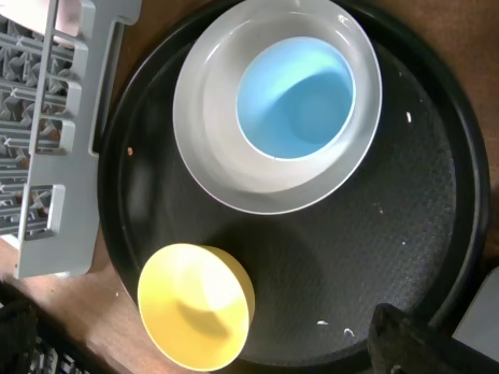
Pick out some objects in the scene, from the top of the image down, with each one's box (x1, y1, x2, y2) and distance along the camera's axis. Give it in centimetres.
white bowl: [173, 0, 382, 215]; 35.0 cm
yellow cup: [138, 244, 255, 372]; 37.1 cm

